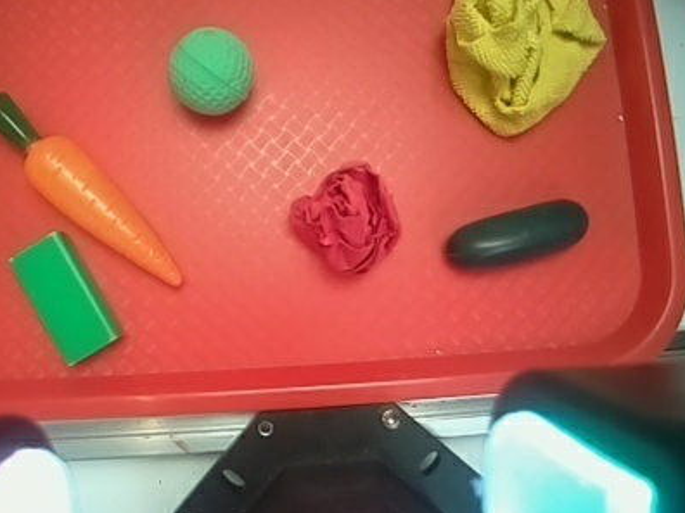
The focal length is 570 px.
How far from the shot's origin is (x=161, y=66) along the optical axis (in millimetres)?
285

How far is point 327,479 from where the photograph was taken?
25.2cm

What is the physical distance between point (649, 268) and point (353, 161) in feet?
0.54

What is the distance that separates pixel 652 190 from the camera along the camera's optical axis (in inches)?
11.82

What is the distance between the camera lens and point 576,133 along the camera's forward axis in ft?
1.01

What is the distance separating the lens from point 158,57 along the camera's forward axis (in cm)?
28.5

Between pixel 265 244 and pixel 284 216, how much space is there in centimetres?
1.7

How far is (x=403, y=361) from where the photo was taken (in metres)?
0.29

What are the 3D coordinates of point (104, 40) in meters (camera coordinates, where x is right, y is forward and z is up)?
(-0.122, 0.282, 0.113)

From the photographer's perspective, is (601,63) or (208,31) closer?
(208,31)

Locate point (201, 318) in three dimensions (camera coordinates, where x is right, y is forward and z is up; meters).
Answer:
(-0.070, 0.281, -0.031)

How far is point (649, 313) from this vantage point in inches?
11.71

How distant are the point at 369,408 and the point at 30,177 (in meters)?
0.20

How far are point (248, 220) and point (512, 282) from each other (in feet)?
0.45

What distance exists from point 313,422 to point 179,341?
3.06 inches

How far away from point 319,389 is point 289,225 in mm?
82

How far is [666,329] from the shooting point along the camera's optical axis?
11.41 inches

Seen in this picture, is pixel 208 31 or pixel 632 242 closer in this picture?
pixel 208 31

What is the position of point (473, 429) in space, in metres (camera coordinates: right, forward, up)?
(0.066, 0.291, -0.087)

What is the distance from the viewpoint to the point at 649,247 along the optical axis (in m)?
0.30
